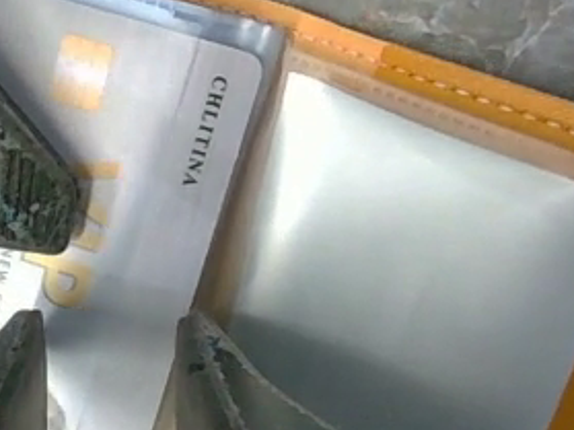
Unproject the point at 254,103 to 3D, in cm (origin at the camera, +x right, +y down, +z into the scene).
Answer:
(-0.5, -1.7, 13.6)

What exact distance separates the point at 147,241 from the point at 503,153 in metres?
0.055

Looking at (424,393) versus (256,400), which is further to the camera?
(424,393)

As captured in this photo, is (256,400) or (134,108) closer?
(256,400)

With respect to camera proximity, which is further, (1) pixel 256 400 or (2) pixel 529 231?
(2) pixel 529 231

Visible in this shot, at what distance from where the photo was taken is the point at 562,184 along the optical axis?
0.401 feet

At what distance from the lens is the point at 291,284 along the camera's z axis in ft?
0.453

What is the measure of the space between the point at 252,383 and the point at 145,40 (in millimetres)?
58

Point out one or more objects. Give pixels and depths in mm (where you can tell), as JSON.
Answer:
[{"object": "clear pocket", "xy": [447, 268]}, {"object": "card", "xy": [159, 124], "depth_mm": 139}]

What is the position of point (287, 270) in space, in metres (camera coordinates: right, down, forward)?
(-0.001, 0.008, 0.138)

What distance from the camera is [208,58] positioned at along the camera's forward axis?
136 mm

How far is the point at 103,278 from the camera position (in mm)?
144

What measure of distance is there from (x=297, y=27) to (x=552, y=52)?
0.120 ft

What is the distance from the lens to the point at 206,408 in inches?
4.00

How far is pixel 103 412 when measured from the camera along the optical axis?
0.148m

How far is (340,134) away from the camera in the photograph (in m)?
0.134

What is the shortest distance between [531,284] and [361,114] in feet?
0.109

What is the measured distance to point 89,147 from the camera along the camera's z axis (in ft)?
0.463
